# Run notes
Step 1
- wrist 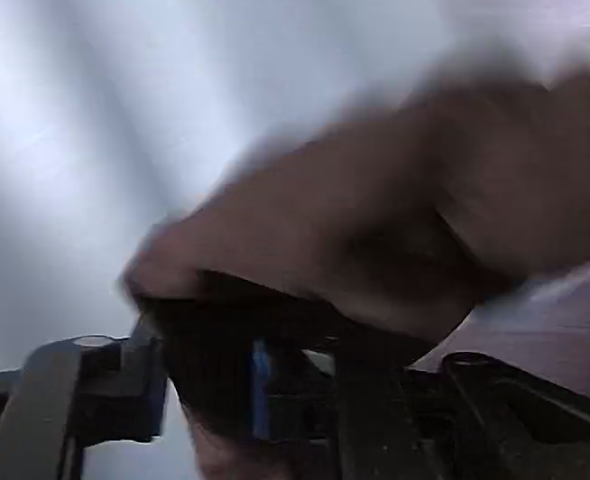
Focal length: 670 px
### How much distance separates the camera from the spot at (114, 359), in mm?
Close to 98 mm.

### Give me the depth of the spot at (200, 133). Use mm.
About 460 mm from the camera.

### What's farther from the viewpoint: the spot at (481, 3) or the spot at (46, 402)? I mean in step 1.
The spot at (481, 3), by depth.

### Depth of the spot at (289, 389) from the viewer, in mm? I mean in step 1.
Looks like 95 mm.

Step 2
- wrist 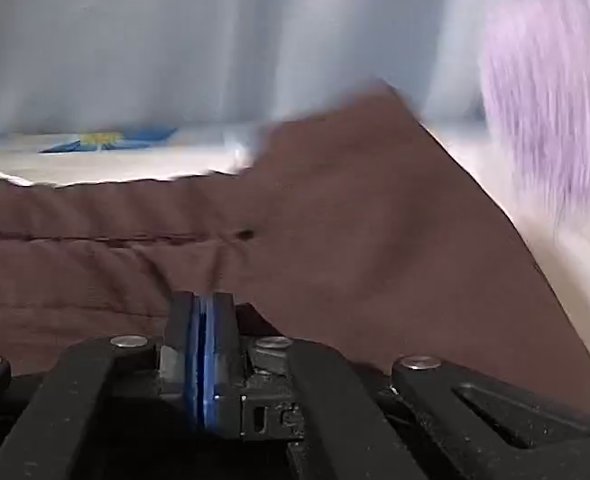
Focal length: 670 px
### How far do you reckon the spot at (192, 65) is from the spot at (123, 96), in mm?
50 mm

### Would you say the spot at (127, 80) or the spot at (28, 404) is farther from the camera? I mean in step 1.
Probably the spot at (127, 80).

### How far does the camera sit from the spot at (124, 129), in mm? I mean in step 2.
Around 435 mm.

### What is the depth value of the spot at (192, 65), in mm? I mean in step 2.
Around 414 mm.

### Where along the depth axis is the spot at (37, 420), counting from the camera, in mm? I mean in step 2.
Roughly 71 mm.

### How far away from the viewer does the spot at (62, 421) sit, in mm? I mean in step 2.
The depth is 72 mm.

